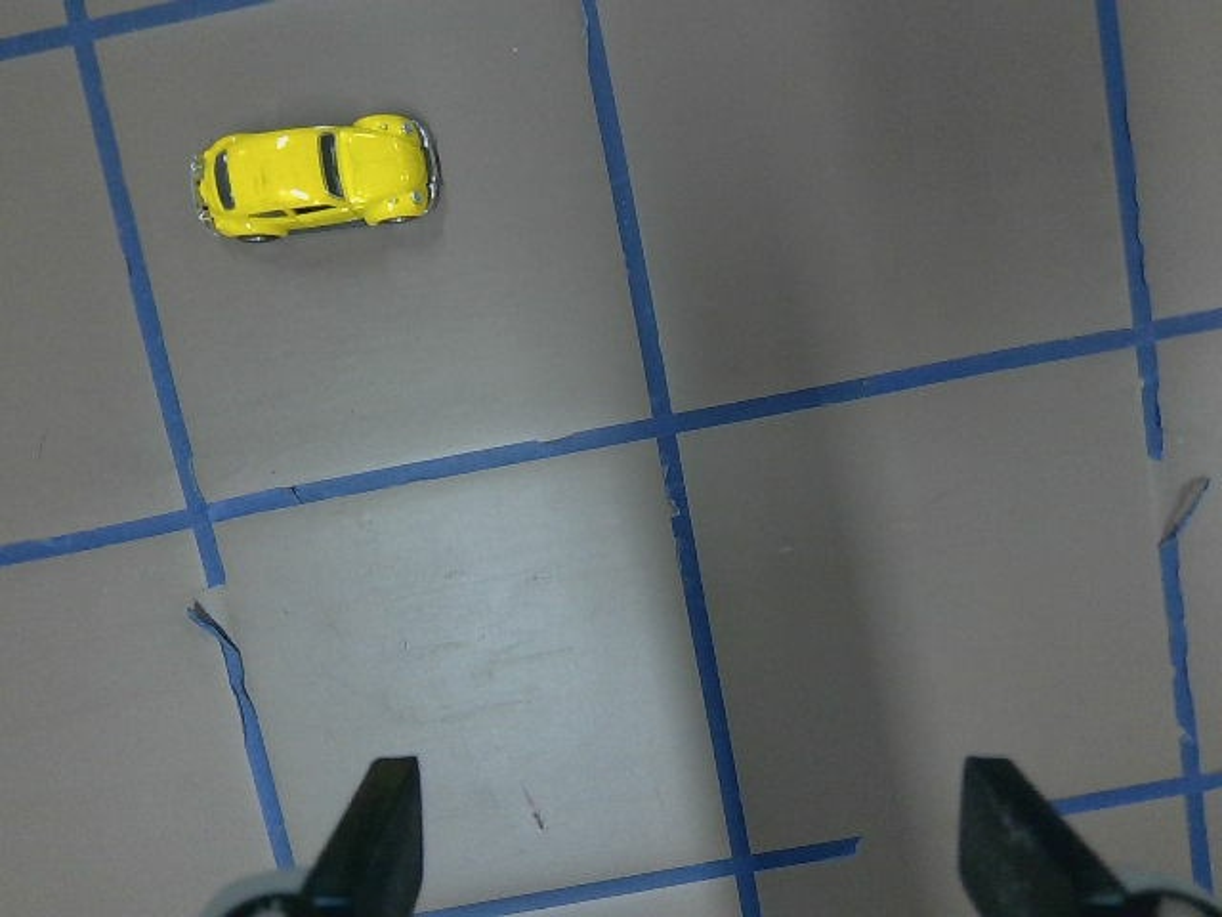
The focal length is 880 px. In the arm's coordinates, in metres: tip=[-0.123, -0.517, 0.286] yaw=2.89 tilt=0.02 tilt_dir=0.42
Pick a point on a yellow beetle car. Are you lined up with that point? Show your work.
Yellow beetle car: pixel (270, 186)
Where the gripper would land: (648, 507)
Error right in the picture ≈ -0.173 m
Error up in the picture ≈ 0.156 m
Picture right, in the arm's axes = (cos(yaw), sin(yaw)) = (cos(2.89), sin(2.89)) = (-0.969, 0.249)
Picture up, in the arm's axes = (-sin(yaw), cos(yaw)) = (-0.249, -0.969)
Move = error right × picture right + error up × picture up = -0.173 × (-0.969, 0.249) + 0.156 × (-0.249, -0.969) = (0.129, -0.194) m
Target = tip + move = (-0.123, -0.517) + (0.129, -0.194) = (0.006, -0.711) m
Length of the move = √(0.129² + (-0.194)²) = 0.233 m
Lined up (within 0.02 m)? 0.233 ≥ 0.02, so no
